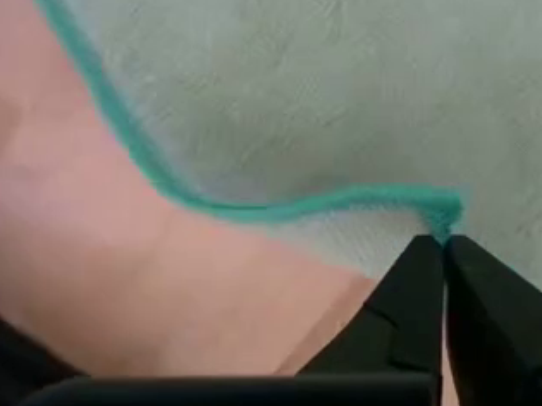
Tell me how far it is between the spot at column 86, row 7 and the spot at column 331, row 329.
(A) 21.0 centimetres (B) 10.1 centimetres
(B)
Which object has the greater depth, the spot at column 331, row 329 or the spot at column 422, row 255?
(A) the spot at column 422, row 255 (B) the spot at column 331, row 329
(B)
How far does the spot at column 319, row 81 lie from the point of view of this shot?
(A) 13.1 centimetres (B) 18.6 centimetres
(A)
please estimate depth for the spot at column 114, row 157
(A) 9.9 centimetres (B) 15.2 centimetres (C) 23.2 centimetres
(B)
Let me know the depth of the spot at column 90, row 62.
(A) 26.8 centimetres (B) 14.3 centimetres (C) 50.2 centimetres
(B)
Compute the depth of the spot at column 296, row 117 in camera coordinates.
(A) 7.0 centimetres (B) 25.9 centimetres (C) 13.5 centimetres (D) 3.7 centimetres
(C)
